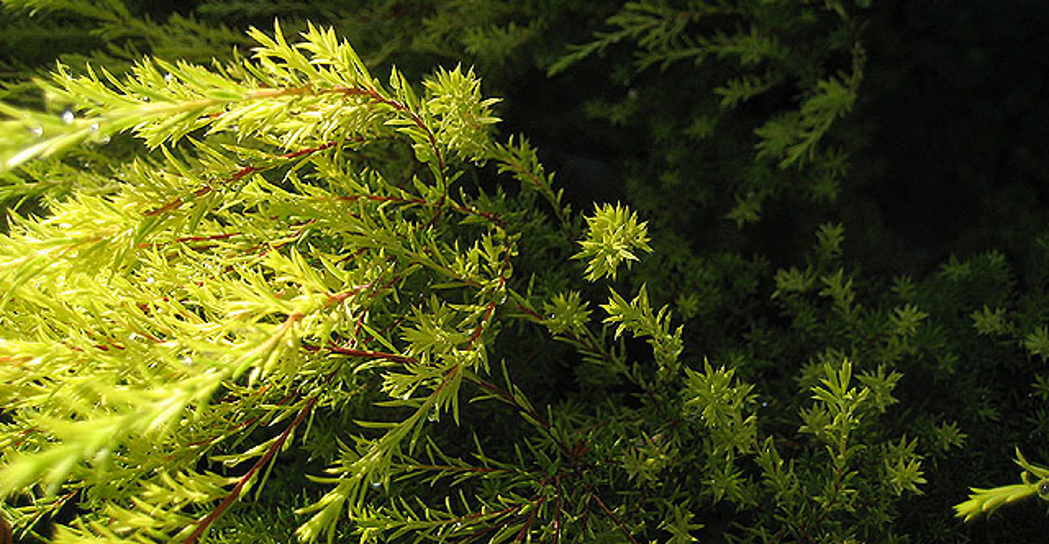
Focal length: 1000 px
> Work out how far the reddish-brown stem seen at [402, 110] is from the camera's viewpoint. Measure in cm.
28 cm
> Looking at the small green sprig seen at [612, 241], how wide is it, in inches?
1 in
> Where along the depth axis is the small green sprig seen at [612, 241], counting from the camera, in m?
0.28 m
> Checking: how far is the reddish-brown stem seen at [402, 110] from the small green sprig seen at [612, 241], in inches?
3 in
